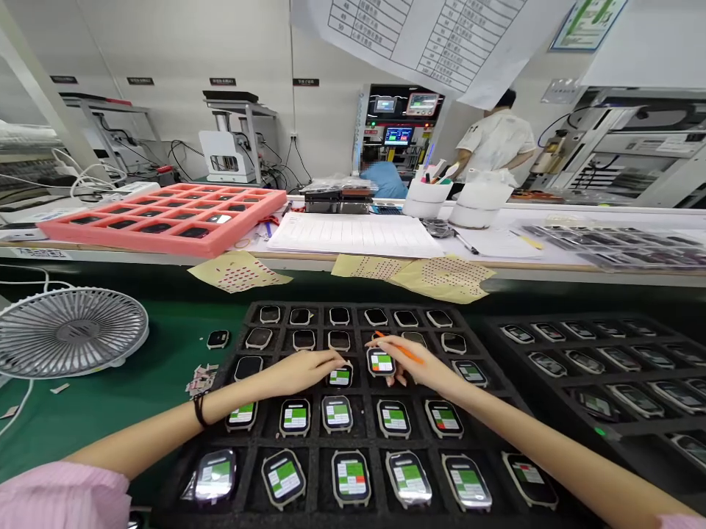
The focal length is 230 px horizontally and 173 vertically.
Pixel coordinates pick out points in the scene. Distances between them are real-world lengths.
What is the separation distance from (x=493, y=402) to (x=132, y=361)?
1.888 ft

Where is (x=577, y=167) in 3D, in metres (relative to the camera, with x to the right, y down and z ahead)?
(1.051, -0.613, 1.267)

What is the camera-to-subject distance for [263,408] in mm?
297

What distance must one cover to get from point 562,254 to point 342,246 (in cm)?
37.9

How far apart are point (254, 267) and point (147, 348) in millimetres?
316

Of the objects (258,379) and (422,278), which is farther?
(422,278)

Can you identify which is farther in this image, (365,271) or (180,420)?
(365,271)

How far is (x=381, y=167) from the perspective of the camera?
7.014 ft

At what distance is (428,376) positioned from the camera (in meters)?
0.298

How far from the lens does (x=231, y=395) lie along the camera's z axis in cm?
24.5

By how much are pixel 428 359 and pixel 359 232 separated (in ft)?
0.982

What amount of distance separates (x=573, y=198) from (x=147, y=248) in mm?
1564

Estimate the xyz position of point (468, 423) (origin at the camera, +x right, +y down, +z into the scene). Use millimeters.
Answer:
(150, 276, 327)

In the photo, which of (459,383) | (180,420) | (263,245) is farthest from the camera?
(263,245)

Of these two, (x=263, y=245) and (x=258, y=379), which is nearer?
(x=258, y=379)

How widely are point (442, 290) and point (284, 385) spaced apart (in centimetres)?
33.8

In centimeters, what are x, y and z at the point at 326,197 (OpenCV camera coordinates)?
(-6.5, -21.2, 55.6)

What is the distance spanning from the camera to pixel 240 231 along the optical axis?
1.311 feet

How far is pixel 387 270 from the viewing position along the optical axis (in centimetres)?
41.6

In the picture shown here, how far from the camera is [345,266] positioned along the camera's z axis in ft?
1.301

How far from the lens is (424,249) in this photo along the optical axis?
42.2 cm

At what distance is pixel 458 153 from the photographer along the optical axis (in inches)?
81.00

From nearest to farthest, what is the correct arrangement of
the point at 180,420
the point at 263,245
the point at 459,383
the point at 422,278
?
the point at 180,420
the point at 459,383
the point at 263,245
the point at 422,278
